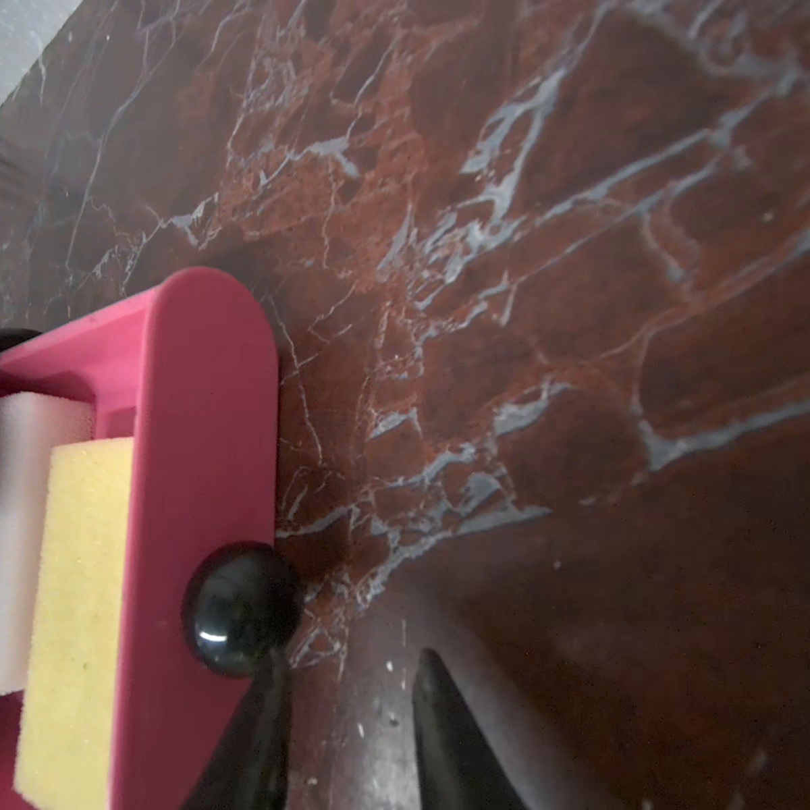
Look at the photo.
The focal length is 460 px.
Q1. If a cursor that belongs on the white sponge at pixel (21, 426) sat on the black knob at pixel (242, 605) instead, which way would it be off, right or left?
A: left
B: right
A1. B

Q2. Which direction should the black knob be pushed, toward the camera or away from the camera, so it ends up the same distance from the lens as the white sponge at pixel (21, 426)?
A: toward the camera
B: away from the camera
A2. B

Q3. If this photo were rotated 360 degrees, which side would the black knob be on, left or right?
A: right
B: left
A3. B

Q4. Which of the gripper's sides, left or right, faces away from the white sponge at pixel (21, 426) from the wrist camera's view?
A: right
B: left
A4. A

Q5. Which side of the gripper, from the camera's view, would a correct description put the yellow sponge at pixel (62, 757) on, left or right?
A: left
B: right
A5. A

